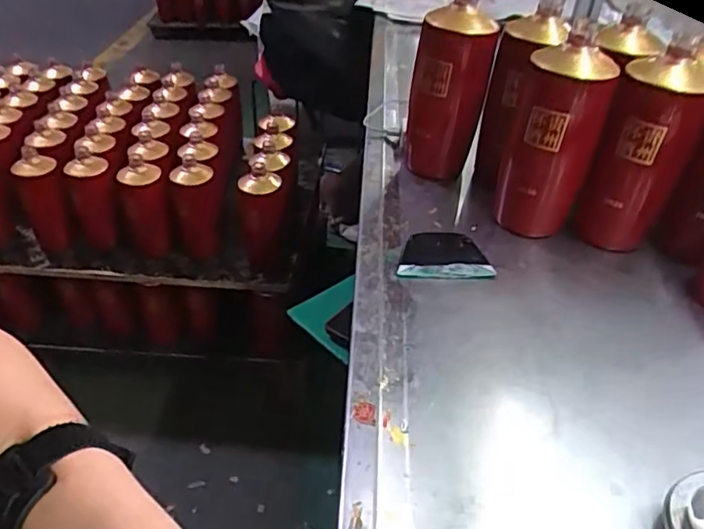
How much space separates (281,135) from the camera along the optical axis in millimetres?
1154

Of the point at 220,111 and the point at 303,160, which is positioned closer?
the point at 220,111

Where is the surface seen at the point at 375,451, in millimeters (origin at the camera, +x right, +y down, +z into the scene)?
(16, 126, 401)

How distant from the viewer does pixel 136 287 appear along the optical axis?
46.35 inches

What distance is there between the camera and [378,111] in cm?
86.6

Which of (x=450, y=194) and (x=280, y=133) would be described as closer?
(x=450, y=194)

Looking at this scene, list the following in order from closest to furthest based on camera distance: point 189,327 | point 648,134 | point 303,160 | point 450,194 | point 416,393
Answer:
1. point 416,393
2. point 648,134
3. point 450,194
4. point 189,327
5. point 303,160

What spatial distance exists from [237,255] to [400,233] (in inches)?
22.93

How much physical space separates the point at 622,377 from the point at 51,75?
1359 millimetres

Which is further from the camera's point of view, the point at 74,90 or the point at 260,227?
the point at 74,90

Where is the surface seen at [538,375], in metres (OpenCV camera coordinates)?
(0.146, 0.087, 0.470)

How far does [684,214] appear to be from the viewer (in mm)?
612

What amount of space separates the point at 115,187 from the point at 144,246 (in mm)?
127

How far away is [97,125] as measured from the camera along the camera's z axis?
1.17m

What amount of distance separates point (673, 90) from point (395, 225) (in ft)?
0.94

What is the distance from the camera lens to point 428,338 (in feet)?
1.64

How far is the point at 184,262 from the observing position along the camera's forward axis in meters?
1.13

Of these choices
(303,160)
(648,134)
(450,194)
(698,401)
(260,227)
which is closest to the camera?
(698,401)

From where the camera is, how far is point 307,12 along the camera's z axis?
143.1 cm

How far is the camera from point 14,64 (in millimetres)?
1367

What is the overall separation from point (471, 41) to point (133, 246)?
2.460 ft

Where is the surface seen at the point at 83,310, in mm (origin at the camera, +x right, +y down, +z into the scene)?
(-567, 97, 1240)

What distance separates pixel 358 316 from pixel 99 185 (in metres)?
0.75
